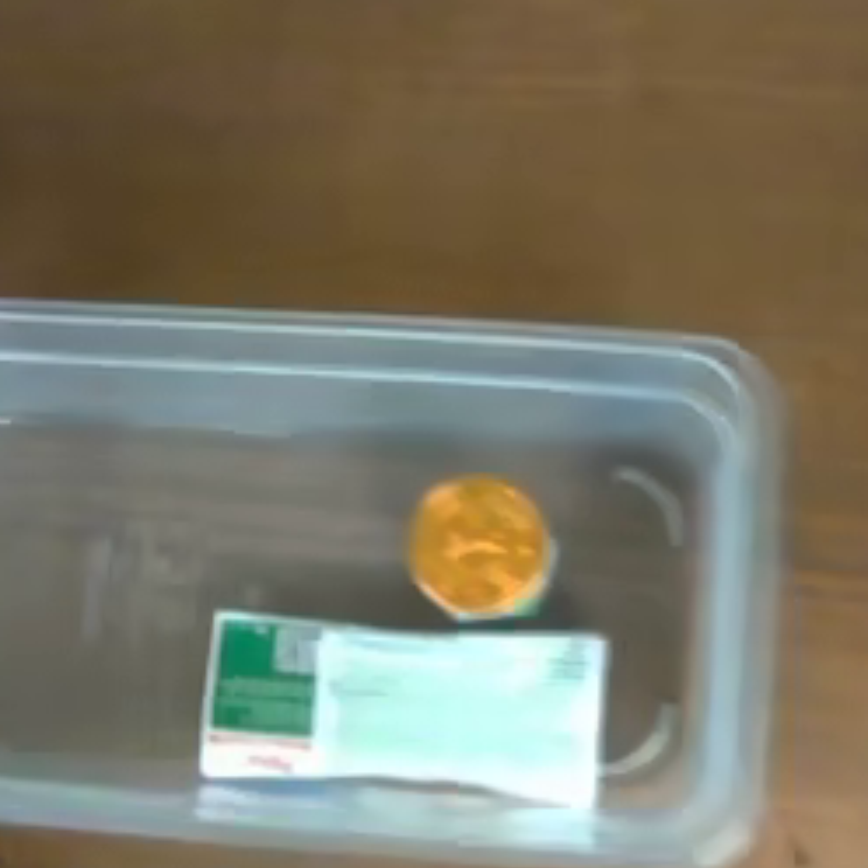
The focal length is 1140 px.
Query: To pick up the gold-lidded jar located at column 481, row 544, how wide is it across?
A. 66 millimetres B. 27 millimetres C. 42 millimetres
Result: C
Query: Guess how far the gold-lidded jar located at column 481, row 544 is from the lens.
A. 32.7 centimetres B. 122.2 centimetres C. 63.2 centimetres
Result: A
